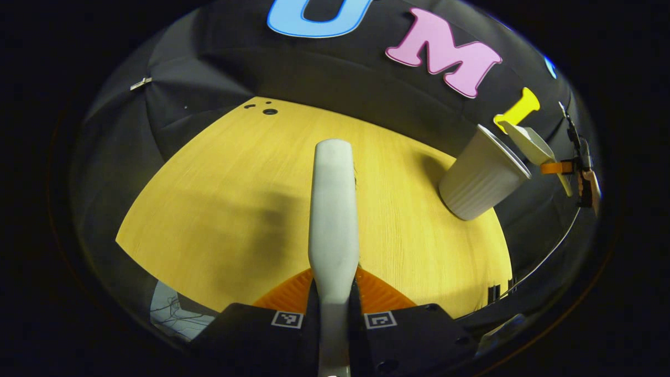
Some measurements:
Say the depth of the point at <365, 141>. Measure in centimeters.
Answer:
Approx. 54.1 centimeters
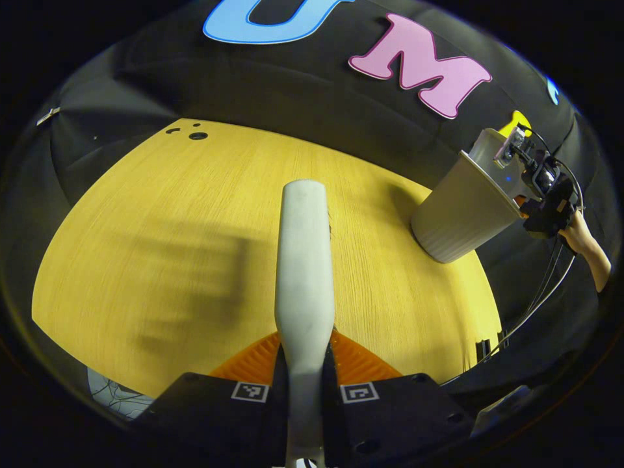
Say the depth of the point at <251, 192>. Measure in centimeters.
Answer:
Approx. 37.2 centimeters
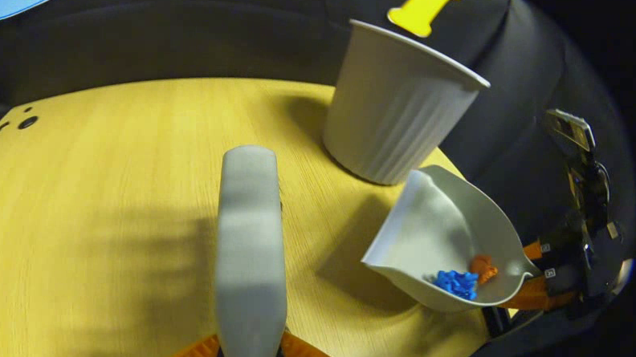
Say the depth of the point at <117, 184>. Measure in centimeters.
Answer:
Approx. 18.6 centimeters
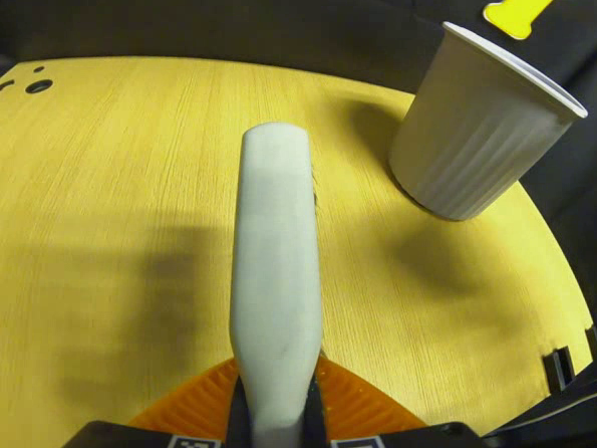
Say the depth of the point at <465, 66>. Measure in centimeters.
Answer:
Approx. 25.9 centimeters
